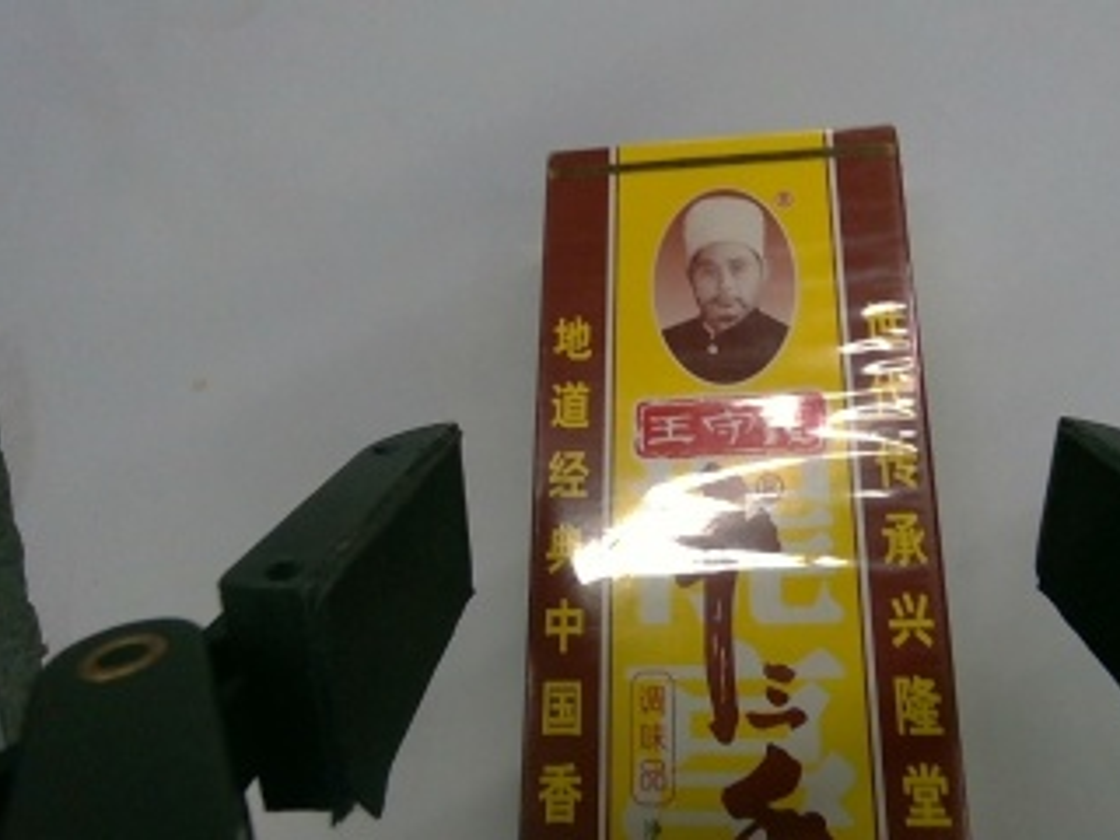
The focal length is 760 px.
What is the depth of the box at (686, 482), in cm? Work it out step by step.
Real size ≈ 5.8 cm
Edge pixels: (537, 482), (932, 482)
Size in the image = 932 - 537 = 395 px
Depth = focal length × real size / size in the image = 760 × 5.8 / 395 = 11.2 cm
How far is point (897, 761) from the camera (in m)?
0.10
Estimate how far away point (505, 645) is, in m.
0.13
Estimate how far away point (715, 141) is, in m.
0.13
